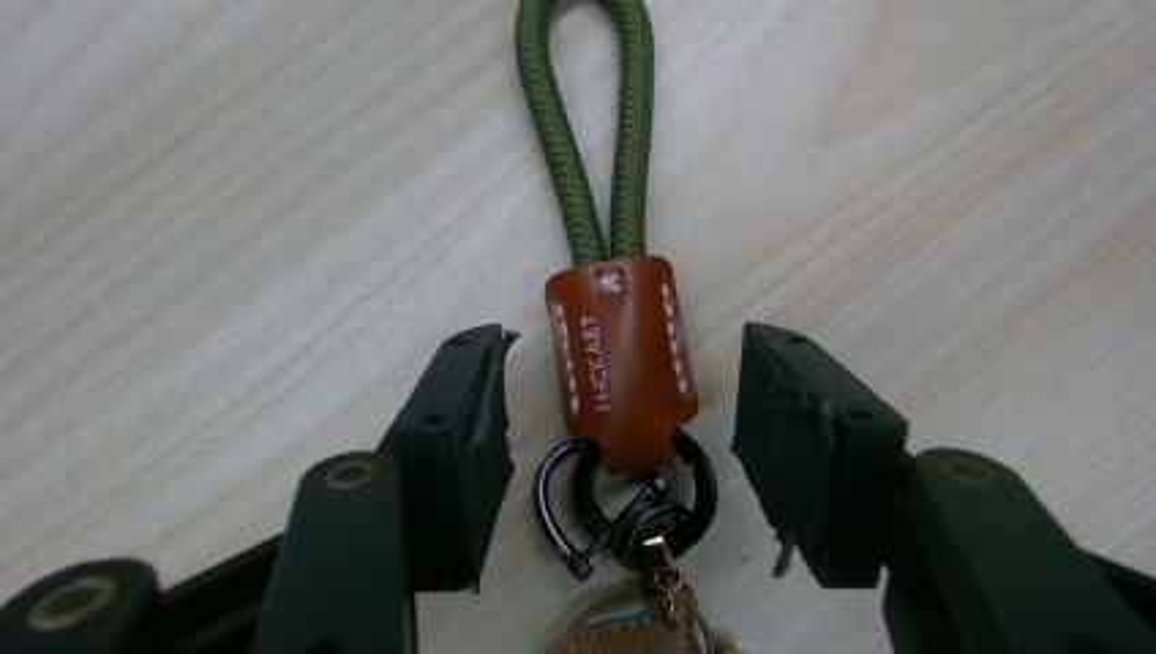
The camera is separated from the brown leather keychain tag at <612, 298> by 10.9 cm.
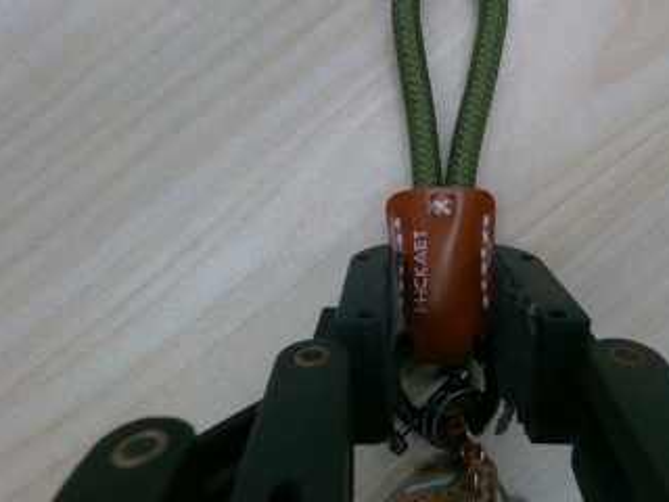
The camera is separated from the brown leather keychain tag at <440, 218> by 8.6 cm.
